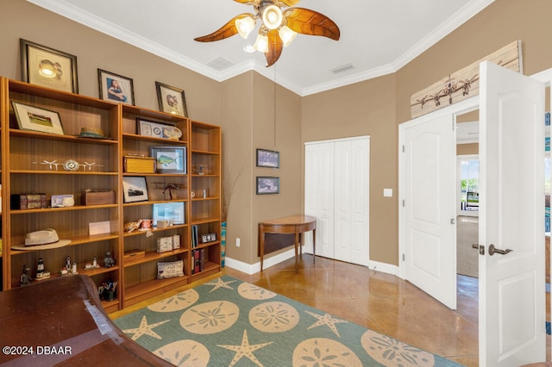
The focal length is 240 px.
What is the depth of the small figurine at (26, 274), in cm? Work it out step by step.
Edge pixels: (25, 264), (25, 284)
Actual size ≈ 17.7 cm
Size in pixels = 284 − 264 = 20 px
Distance = focal length × actual size / size in pixels = 240 × 17.7 / 20 = 212.4 cm
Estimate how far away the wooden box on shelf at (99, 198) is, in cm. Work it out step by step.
Edge pixels: (83, 197), (115, 197)
Actual size ≈ 32.1 cm
Size in pixels = 115 − 83 = 32 px
Distance = focal length × actual size / size in pixels = 240 × 32.1 / 32 = 240.8 cm
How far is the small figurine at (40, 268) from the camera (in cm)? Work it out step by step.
Edge pixels: (41, 257), (39, 277)
Actual size ≈ 18.0 cm
Size in pixels = √((41 − 39)² + (277 − 257)²) = 20 px
Distance = focal length × actual size / size in pixels = 240 × 18.0 / 20 = 216.0 cm
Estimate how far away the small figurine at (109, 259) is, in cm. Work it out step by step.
Edge pixels: (109, 251), (109, 267)
Actual size ≈ 17.2 cm
Size in pixels = 267 − 251 = 16 px
Distance = focal length × actual size / size in pixels = 240 × 17.2 / 16 = 258.0 cm
